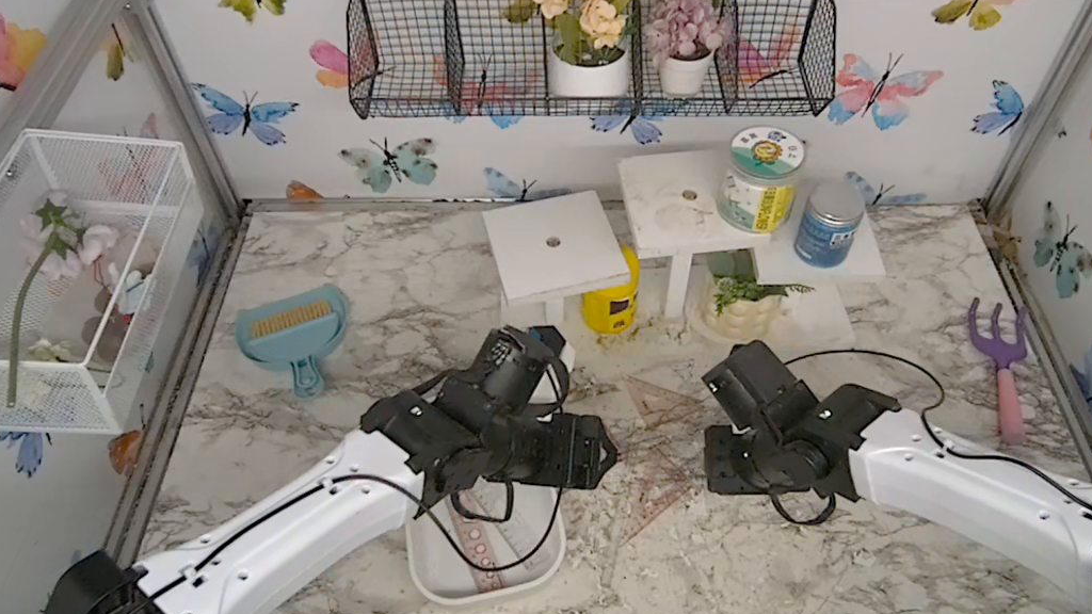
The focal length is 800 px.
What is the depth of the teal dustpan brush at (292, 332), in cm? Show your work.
Physical span: about 14.3 cm
Endpoints: (238, 346), (346, 317)
Span in pixels = sqrt((346 - 238)^2 + (346 - 317)^2) = 112 px
Depth = focal length * physical span / span in pixels = 800 * 14.3 / 112 = 102.1 cm
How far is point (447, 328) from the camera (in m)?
1.10
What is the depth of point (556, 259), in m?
0.96
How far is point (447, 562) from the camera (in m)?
0.89
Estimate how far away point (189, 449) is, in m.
0.98
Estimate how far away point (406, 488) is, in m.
0.54
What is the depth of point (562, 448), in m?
0.72
